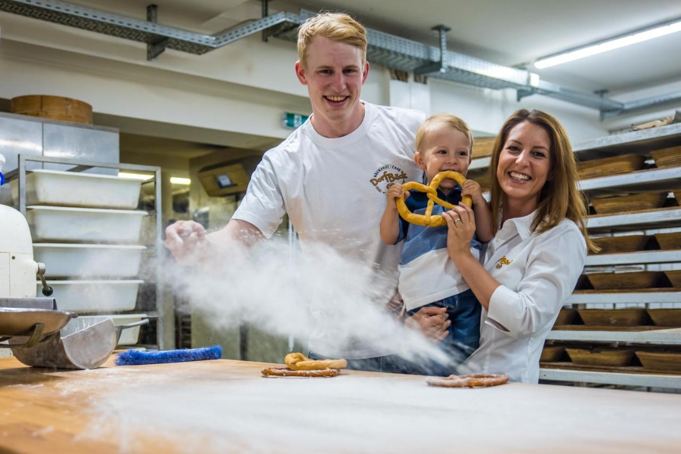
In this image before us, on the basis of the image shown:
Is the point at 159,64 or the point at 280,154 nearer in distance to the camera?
the point at 280,154

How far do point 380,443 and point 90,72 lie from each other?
578 cm

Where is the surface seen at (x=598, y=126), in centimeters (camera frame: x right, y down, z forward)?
(434, -170, 1080)

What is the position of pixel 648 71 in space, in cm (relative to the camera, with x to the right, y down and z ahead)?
(456, -230, 948)

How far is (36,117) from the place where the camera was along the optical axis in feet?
17.0

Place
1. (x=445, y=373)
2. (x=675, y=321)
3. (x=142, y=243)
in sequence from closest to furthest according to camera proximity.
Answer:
(x=445, y=373) < (x=675, y=321) < (x=142, y=243)

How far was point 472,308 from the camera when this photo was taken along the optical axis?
2172 mm

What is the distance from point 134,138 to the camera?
29.3 feet

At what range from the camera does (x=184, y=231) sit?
6.59 feet

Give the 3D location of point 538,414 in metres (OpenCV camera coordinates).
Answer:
(0.36, 0.34, 1.17)

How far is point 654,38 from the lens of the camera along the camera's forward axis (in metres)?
8.05

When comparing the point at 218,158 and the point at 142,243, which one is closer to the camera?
the point at 142,243

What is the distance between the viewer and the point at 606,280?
4059mm

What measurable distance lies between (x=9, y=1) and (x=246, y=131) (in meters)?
2.85

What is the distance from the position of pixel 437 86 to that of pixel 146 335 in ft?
15.9

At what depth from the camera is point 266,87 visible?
6.78 m

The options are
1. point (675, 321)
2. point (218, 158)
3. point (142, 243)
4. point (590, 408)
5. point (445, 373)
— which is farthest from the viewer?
point (218, 158)

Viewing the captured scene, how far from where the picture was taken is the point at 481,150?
4469 millimetres

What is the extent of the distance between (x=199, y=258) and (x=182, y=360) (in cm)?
48

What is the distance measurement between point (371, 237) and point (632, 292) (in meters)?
2.27

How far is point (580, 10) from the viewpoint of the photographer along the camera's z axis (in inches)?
278

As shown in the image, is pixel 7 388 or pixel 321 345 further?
pixel 321 345

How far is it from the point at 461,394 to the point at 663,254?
2847 mm
